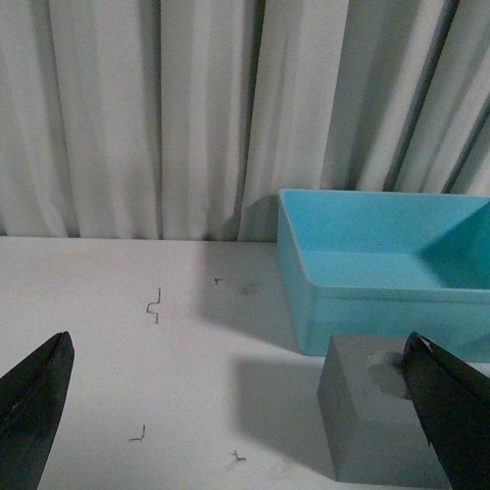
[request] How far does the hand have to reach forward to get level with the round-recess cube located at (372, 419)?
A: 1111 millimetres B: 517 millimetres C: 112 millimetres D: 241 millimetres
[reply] C
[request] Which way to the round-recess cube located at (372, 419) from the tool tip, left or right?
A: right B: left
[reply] A
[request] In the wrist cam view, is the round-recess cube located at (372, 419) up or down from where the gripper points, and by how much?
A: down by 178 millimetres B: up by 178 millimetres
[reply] A
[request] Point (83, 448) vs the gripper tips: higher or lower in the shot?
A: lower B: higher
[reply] A
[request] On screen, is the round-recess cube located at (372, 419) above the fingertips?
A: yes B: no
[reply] B
